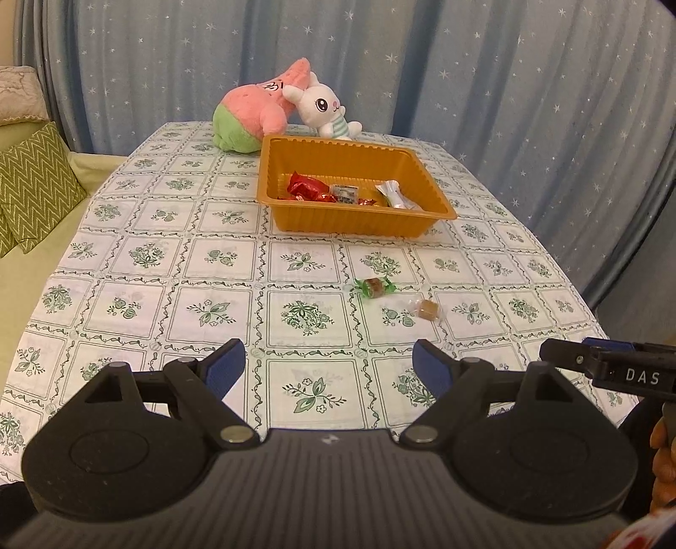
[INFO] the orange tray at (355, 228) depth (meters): 0.433
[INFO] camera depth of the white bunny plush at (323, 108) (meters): 0.581
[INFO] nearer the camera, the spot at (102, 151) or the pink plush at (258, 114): pink plush at (258, 114)
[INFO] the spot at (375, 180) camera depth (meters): 0.570
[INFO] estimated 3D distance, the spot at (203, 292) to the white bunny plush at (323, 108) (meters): 0.450
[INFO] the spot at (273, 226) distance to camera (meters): 0.436
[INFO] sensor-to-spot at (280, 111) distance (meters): 0.535
